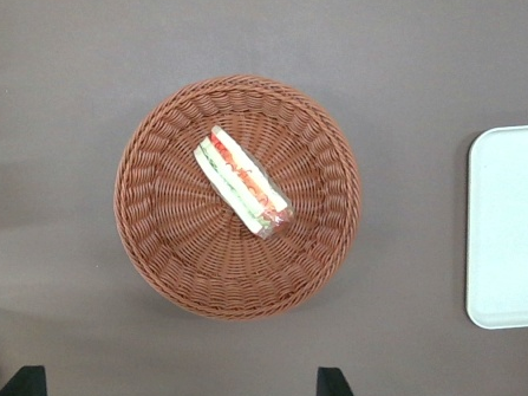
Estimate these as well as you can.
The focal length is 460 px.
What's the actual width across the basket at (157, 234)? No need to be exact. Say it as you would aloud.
two hundred ninety-one millimetres
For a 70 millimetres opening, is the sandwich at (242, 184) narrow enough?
yes
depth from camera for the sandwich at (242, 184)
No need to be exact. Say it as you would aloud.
four hundred ninety-six millimetres
